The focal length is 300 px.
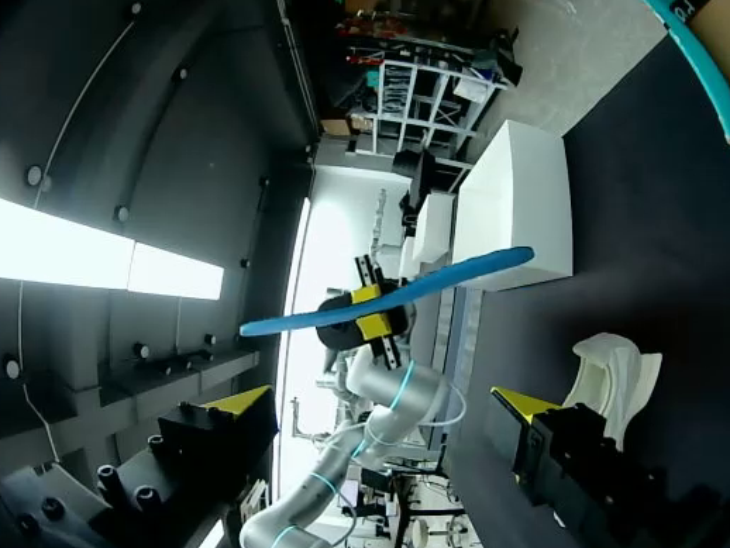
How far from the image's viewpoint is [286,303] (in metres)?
4.79

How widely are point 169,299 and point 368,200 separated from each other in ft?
11.21

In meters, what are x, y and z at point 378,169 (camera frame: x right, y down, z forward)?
(0.216, -1.810, 4.916)

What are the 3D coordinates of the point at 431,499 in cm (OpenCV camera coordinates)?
(81.5, 289.5, 292.5)

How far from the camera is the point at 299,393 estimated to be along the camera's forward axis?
466.0 centimetres

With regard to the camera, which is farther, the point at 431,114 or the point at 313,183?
the point at 313,183

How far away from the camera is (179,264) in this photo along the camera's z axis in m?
1.79

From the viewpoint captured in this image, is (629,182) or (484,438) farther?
(484,438)

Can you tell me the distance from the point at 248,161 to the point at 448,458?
14.907 feet

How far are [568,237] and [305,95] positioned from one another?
4600 millimetres

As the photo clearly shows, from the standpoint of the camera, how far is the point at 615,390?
0.22m

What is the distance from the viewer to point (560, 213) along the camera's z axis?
1.499ft

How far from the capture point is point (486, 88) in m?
2.70

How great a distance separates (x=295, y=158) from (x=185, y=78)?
296.6 cm

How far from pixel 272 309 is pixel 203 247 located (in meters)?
1.76

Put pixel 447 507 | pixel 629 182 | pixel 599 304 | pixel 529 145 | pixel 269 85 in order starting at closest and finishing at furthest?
pixel 629 182
pixel 599 304
pixel 529 145
pixel 447 507
pixel 269 85

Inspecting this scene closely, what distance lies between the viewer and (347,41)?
2.52 m

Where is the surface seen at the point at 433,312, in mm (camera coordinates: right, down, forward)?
(391, 217, 1656)

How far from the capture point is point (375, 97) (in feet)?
10.99

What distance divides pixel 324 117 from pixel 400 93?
5.333 feet

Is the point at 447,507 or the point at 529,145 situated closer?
the point at 529,145

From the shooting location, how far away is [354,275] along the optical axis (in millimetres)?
4735

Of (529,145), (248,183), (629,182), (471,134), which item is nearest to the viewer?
(629,182)
